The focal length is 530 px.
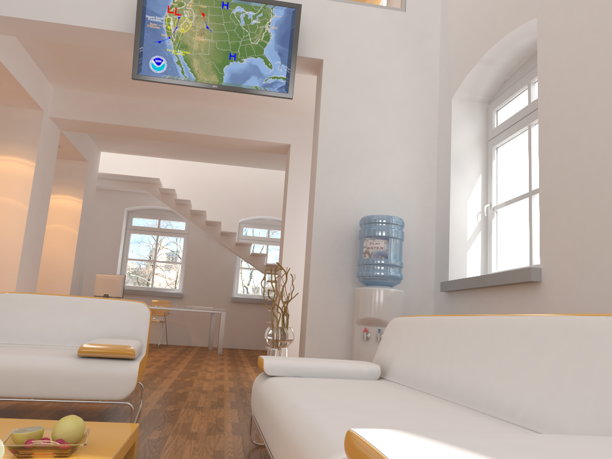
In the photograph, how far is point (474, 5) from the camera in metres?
4.37

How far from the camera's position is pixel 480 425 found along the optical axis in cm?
133

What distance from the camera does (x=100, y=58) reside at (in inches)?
237

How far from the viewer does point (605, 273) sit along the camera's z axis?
2.58 metres

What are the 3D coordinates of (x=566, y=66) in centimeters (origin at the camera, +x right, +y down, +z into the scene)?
(150, -94, 305)

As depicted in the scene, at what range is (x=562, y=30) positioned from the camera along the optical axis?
3.12 meters

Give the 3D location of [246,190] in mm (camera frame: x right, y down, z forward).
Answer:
(-1246, -820, 11103)

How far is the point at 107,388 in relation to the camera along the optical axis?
2526 millimetres

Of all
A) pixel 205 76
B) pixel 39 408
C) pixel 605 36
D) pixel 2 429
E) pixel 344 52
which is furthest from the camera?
pixel 344 52

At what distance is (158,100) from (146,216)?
14.5 ft

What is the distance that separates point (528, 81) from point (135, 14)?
132 inches

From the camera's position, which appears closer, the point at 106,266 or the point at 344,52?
the point at 344,52

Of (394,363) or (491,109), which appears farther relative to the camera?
(491,109)

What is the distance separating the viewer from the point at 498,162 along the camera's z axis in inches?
178

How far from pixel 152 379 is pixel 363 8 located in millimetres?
3972

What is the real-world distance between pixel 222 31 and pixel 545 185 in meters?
2.96

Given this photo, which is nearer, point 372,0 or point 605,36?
point 605,36

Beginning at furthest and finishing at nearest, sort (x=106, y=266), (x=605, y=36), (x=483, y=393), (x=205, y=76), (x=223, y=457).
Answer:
(x=106, y=266), (x=205, y=76), (x=605, y=36), (x=223, y=457), (x=483, y=393)

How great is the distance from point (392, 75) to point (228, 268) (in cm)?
668

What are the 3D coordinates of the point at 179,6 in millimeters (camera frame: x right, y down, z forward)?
(-1078, -1903, 4519)

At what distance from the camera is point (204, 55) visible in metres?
4.58

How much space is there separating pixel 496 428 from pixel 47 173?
22.9 feet

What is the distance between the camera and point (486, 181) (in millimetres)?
4599
